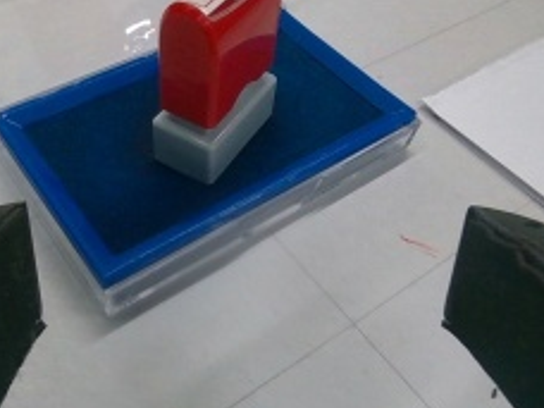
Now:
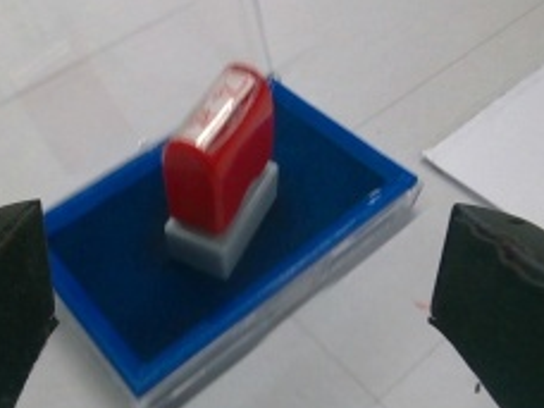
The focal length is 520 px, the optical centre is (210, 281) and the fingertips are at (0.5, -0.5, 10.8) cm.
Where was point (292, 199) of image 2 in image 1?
[286, 119]
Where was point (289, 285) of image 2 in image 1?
[275, 199]
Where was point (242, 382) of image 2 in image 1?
[215, 292]
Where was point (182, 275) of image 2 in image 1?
[164, 176]
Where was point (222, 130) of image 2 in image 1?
[226, 0]
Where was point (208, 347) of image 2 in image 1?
[184, 249]
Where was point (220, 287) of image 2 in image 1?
[203, 191]
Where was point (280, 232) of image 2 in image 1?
[271, 148]
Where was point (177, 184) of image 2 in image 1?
[172, 63]
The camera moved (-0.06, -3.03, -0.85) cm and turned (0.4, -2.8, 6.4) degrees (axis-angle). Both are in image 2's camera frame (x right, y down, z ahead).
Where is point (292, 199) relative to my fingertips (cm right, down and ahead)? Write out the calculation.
Match in image 1: (286, 119)
Lens distortion: small
Without the rotation = (286, 119) rotated by (-0.4, 2.8, -6.4) degrees = (293, 113)
Parallax in y = 113 - 199 = -86 px
Pixels from centre = 113 - 281 = -168 px
Depth = (focal length × move down - pixels from centre × move ahead) / parallax = (520 × (-3.03) - (-168) × (-0.85)) / (-86) = (-1575.6 - 142.8) / (-86) = -1718.4 / (-86) = 20.0 cm
Right of the camera = (x - centre x) × depth / focal length = (292 - 210) × 20.0 / 520 = 3.2 cm
Down from the camera = (y - centre y) × depth / focal length = (199 - 281) × 20.0 / 520 = -3.2 cm
From the fingertips = (right, down, depth) - fingertips = (3.2, -3.2, 20.0) - (0.5, -0.5, 10.8) = (2.7, -2.7, 9.2) cm
Between the fingers? no
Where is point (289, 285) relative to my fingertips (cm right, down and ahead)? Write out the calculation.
Match in image 1: (275, 199)
Lens distortion: small
Without the rotation = (275, 199) rotated by (-0.4, 2.8, -6.4) degrees = (291, 194)
Parallax in y = 194 - 285 = -91 px
Pixels from centre = 194 - 281 = -87 px
Depth = (focal length × move down - pixels from centre × move ahead) / parallax = (520 × (-3.03) - (-87) × (-0.85)) / (-91) = (-1575.6 - 73.95) / (-91) = -1649.55 / (-91) = 18.1 cm
Right of the camera = (x - centre x) × depth / focal length = (289 - 210) × 18.1 / 520 = 2.7 cm
Down from the camera = (y - centre y) × depth / focal length = (285 - 281) × 18.1 / 520 = 0.1 cm
From the fingertips = (right, down, depth) - fingertips = (2.7, 0.1, 18.1) - (0.5, -0.5, 10.8) = (2.2, 0.6, 7.3) cm
Between the fingers? no
